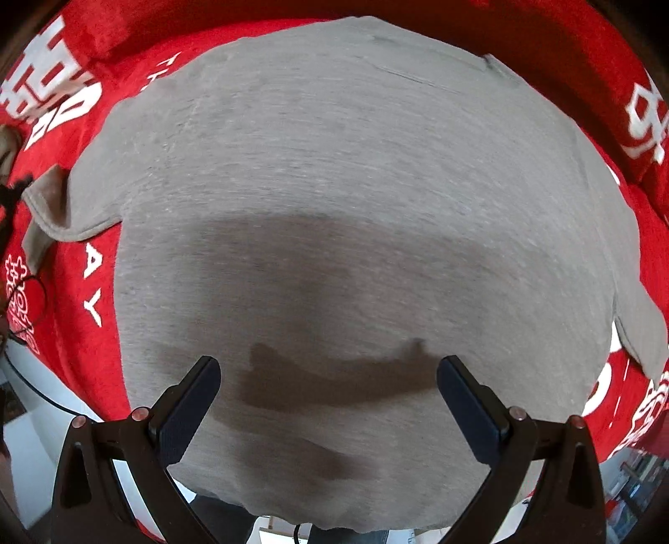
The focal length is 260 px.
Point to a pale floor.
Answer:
(38, 451)

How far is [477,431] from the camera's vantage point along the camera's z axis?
69 mm

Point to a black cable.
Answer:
(33, 389)
